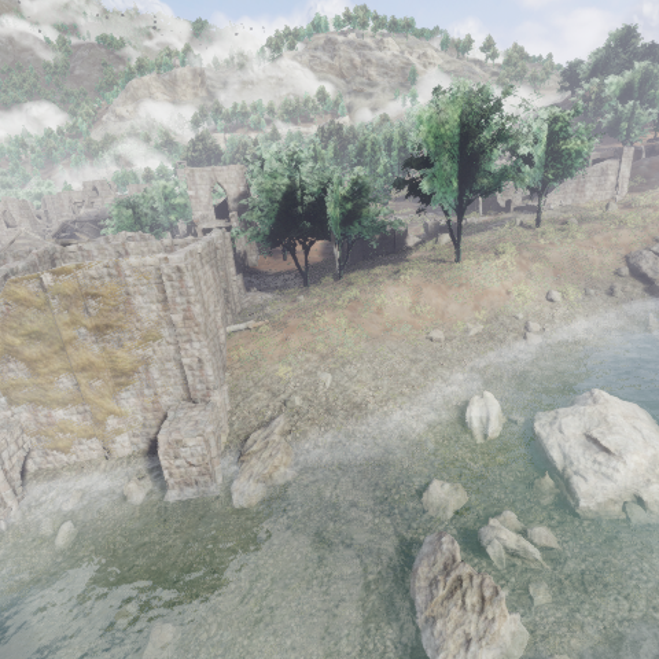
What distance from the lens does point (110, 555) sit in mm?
17473

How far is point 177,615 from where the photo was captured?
14.5 m

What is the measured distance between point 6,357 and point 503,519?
2245 cm

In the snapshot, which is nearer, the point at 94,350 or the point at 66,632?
the point at 66,632

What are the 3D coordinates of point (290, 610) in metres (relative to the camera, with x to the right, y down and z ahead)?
(-1.29, 9.36, 13.87)

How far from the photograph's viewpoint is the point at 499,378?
82.8 feet

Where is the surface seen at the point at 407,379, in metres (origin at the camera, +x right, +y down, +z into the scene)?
(4.57, 2.99, 25.31)

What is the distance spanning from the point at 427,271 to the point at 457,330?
624cm

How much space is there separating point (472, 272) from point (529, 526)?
2217 cm

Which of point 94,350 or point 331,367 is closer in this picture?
point 94,350

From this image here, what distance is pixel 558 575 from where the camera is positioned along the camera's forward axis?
13.4 meters

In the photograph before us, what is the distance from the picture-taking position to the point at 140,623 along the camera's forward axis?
1448cm

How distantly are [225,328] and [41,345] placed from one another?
10710mm

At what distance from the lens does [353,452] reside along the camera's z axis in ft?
67.3

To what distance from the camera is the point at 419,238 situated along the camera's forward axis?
4913 centimetres

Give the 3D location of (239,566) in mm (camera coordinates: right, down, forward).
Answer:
(-3344, 8876, 15820)

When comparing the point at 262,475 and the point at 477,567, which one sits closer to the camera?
the point at 477,567

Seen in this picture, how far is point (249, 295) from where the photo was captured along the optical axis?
38700 mm

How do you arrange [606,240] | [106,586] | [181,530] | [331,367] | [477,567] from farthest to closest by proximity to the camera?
[606,240] → [331,367] → [181,530] → [106,586] → [477,567]

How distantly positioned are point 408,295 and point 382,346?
5.88 metres

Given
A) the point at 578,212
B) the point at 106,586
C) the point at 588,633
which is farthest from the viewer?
the point at 578,212

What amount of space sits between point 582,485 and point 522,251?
2347cm

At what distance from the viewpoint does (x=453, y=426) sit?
848 inches
